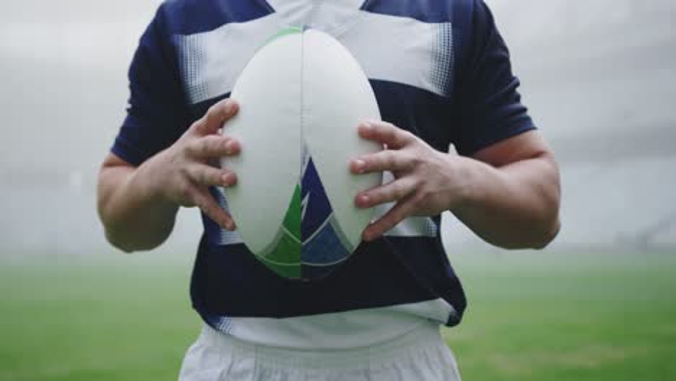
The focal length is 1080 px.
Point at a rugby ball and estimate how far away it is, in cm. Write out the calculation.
Position in the image: (299, 155)
Edge pixels: (296, 276), (302, 31)
Span in pixels = √((302 − 296)² + (276 − 31)²) = 245 px
Physical span ≈ 28.0 cm
Depth = focal length × physical span / span in pixels = 1080 × 28.0 / 245 = 123.4 cm
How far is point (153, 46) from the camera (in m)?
1.430
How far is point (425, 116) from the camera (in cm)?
136.0
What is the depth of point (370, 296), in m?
1.330
